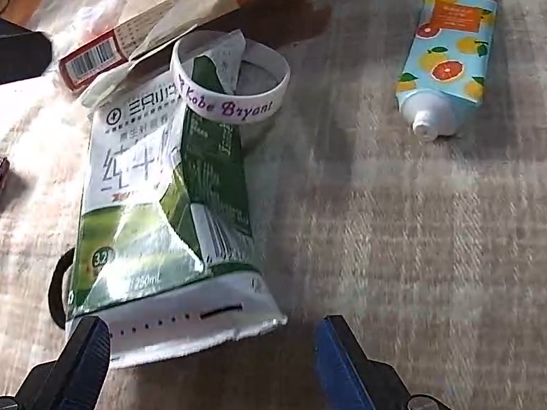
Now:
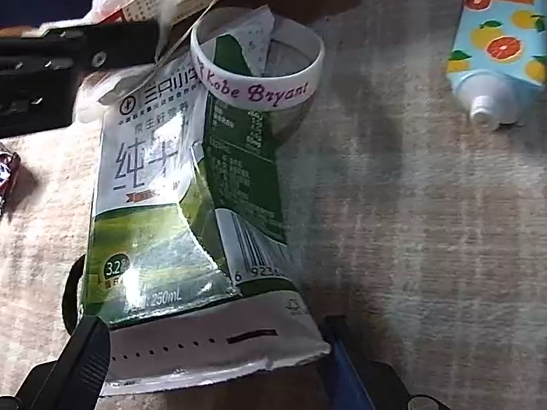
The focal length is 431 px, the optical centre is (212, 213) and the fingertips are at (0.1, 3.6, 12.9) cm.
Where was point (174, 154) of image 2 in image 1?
[155, 159]
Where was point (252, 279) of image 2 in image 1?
[222, 262]
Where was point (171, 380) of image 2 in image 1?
[150, 353]
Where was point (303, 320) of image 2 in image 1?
[264, 297]
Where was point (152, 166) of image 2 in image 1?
[136, 170]
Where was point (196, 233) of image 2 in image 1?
[174, 226]
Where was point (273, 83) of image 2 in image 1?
[243, 100]
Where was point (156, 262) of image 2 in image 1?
[139, 252]
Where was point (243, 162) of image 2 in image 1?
[215, 166]
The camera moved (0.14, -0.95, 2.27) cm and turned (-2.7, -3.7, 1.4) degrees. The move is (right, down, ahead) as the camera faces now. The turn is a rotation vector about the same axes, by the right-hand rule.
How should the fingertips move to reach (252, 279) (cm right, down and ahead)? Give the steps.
Same point in image 1: (222, 262)
Lens distortion: small
With the camera's turn undone = (222, 262) rotated by (2.7, 3.7, -1.4) degrees = (251, 241)
Disparity in y = 241 − 279 = -38 px
Pixels from centre = 241 − 213 = 28 px
Depth = (focal length × move down − pixels from centre × move ahead) / disparity = (431 × (-0.95) − 28 × 2.27) / (-38) = (-409.45 − 63.56) / (-38) = -473.01 / (-38) = 12.4 cm
Right of the camera = (x − centre x) × depth / focal length = (252 − 212) × 12.4 / 431 = 1.2 cm
Down from the camera = (y − centre y) × depth / focal length = (279 − 213) × 12.4 / 431 = 1.9 cm
Offset = (right, down, depth) − fingertips = (1.2, 1.9, 12.4) − (0.1, 3.6, 12.9) = (1.1, -1.7, -0.5) cm
If I closed now, would that point be between the fingertips? maybe
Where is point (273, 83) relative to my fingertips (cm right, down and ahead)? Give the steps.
Same point in image 1: (243, 100)
Lens distortion: small
With the camera's turn undone = (243, 100) rotated by (2.7, 3.7, -1.4) degrees = (269, 76)
Disparity in y = 76 − 83 = -7 px, too small to triangulate
Estimated depth ≈ 13.4 cm
Right of the camera ≈ 2.0 cm
Down from the camera ≈ -4.2 cm
Offset = (right, down, depth) − fingertips = (2.0, -4.2, 13.4) − (0.1, 3.6, 12.9) = (1.9, -7.8, 0.5) cm
If I closed now, would that point be between the fingertips? no
